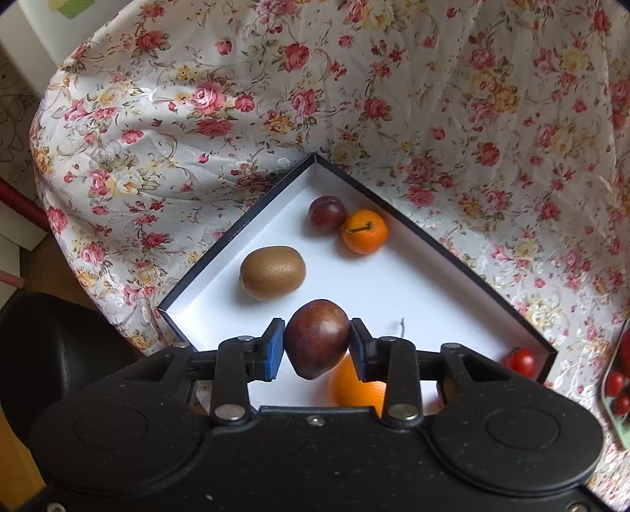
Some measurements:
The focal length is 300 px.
**I need to know which is nearer the camera, the white box or the kiwi.**
kiwi

**Could you tell me the width of the kiwi? (in inches) Digits only.**
2.2

**depth from camera for the small mandarin
(in inches) Digits only.**
10.1

**Please compare the tomato and the dark red plum and say which is nearer to the camera.**
dark red plum

